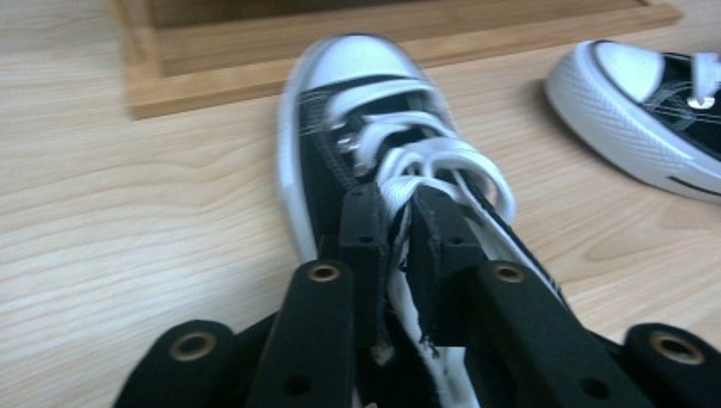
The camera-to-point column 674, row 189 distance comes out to 21.4 centimeters.
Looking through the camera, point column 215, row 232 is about 17.3 centimeters away.
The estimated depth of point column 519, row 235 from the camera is 19.0 centimeters.
